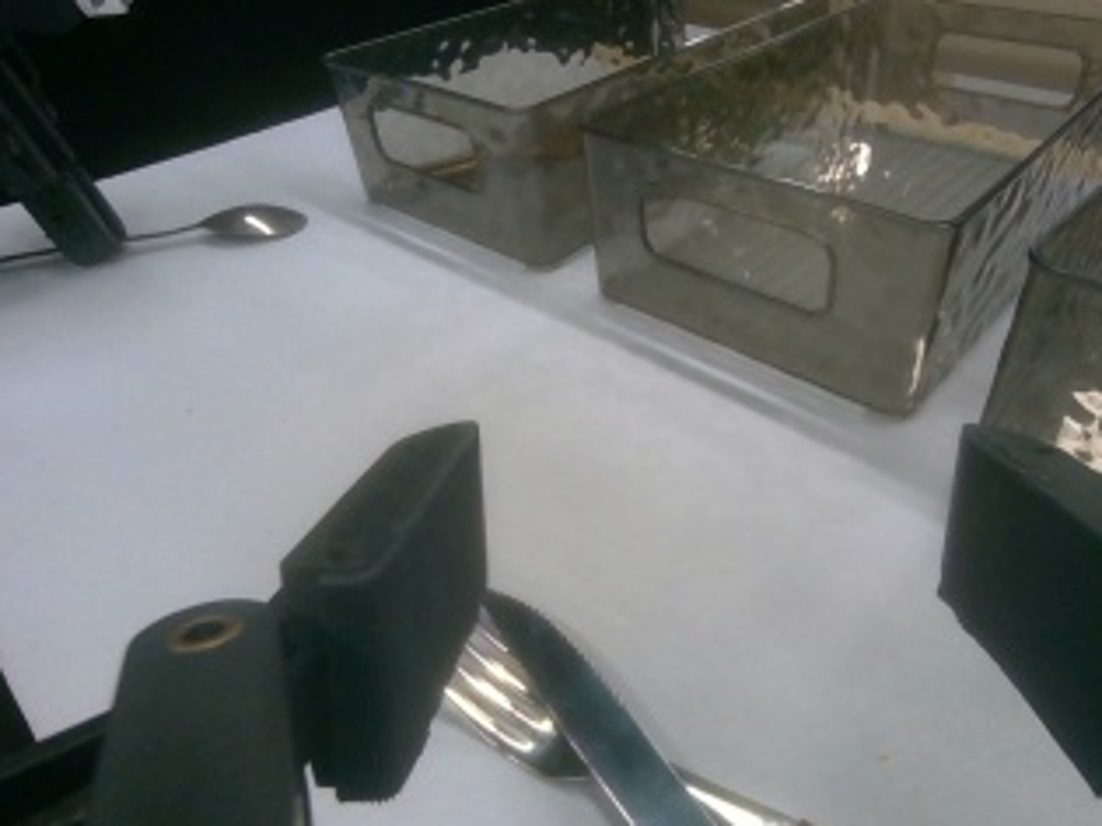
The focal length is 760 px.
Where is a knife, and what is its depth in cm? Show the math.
Position in the image: (634, 775)
Opposite edges: (570, 742), (620, 704)
Size in pixels = √((620 - 570)² + (742 - 704)²) = 63 px
Real size ≈ 1.4 cm
Distance from the camera = focal length × real size / size in pixels = 760 × 1.4 / 63 = 16.9 cm
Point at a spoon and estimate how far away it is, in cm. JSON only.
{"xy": [246, 222], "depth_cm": 40.0}
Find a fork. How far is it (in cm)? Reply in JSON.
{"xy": [491, 691], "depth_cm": 19.7}
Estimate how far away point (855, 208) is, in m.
0.23
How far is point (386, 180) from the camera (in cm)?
40.4
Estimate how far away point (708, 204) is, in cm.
27.1
